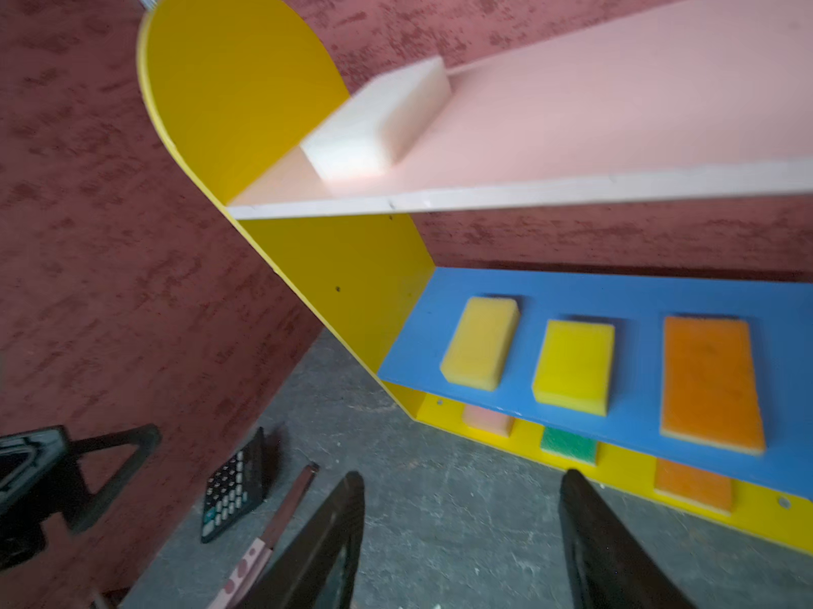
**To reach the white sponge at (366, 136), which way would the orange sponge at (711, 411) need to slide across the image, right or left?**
left

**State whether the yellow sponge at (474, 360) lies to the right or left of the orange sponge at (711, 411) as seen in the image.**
left

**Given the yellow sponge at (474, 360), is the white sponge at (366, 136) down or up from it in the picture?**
up

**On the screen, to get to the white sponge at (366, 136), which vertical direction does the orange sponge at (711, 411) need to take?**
up

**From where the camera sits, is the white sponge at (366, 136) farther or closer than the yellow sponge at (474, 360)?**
closer

